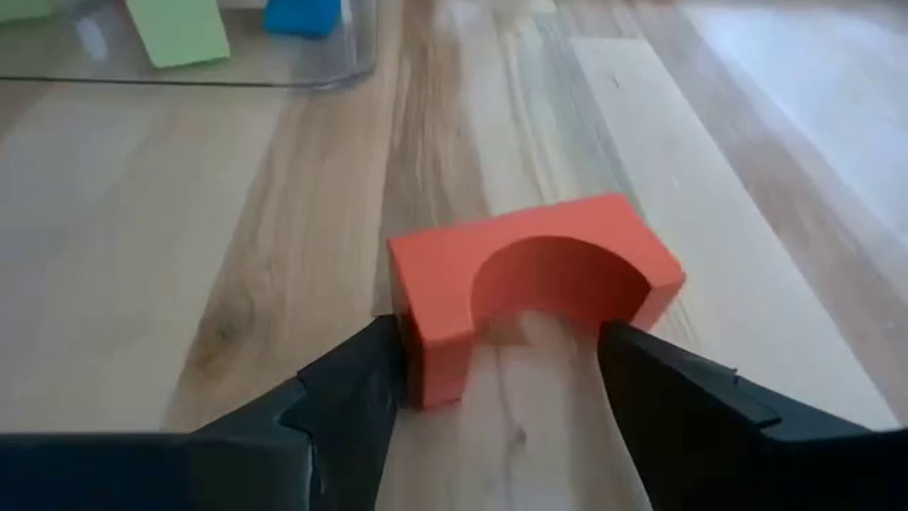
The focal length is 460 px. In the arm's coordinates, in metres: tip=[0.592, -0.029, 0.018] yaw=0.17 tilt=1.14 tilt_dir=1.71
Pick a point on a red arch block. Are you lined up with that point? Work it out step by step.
Red arch block: pixel (569, 260)
Spot straight below the gripper: (501, 363)
Offset right in the image ≈ 0.014 m
Offset up in the image ≈ 0.014 m
Image right, in the arm's axes = (cos(yaw), sin(yaw)) = (cos(0.17), sin(0.17)) = (0.986, 0.169)
Image up, in the arm's axes = (-sin(yaw), cos(yaw)) = (-0.169, 0.986)
Move = offset right × image right + offset up × image up = 0.014 × (0.986, 0.169) + 0.014 × (-0.169, 0.986) = (0.011, 0.016) m
New position = tip + move = (0.592, -0.029) + (0.011, 0.016) = (0.603, -0.013) m
Length of the move = √(0.011² + 0.016²) = 0.019 m
Lined up (within 0.02 m)? 0.019 < 0.02, so yes
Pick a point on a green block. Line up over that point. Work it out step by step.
Green block: pixel (180, 26)
Spot straight below the gripper: (501, 363)
Offset right in the image ≈ -0.126 m
Offset up in the image ≈ 0.130 m
Image right, in the arm's axes = (cos(yaw), sin(yaw)) = (cos(0.17), sin(0.17)) = (0.986, 0.169)
Image up, in the arm's axes = (-sin(yaw), cos(yaw)) = (-0.169, 0.986)
Move = offset right × image right + offset up × image up = -0.126 × (0.986, 0.169) + 0.130 × (-0.169, 0.986) = (-0.146, 0.107) m
New position = tip + move = (0.592, -0.029) + (-0.146, 0.107) = (0.446, 0.078) m
Length of the move = √((-0.146)² + 0.107²) = 0.181 m
Lined up already (within 0.02 m)? 0.181 ≥ 0.02, so no
